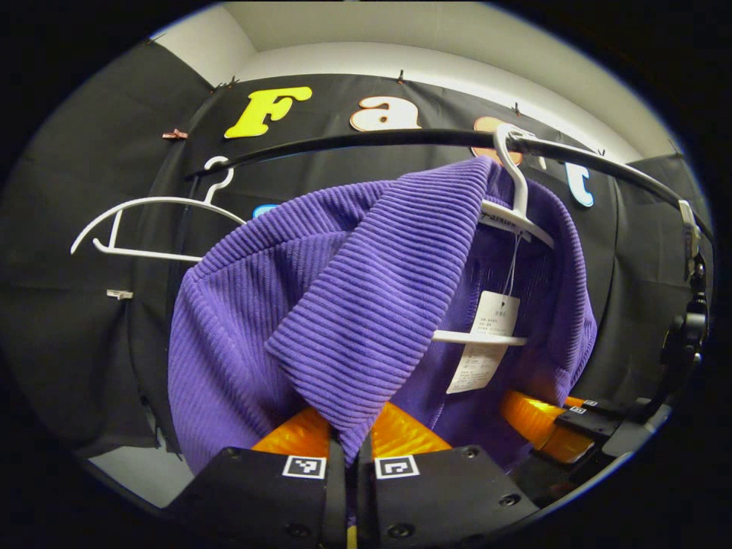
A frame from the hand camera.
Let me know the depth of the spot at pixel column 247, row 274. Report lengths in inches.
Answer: about 4.4in
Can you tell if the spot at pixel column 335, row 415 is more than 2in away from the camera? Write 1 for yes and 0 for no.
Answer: 1
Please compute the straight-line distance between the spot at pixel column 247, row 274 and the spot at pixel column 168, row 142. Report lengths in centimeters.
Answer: about 112.6cm
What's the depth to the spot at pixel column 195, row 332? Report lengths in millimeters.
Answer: about 101mm
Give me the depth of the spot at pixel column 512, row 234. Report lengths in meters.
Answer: about 0.155m
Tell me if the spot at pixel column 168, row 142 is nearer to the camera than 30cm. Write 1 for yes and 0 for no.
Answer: 0
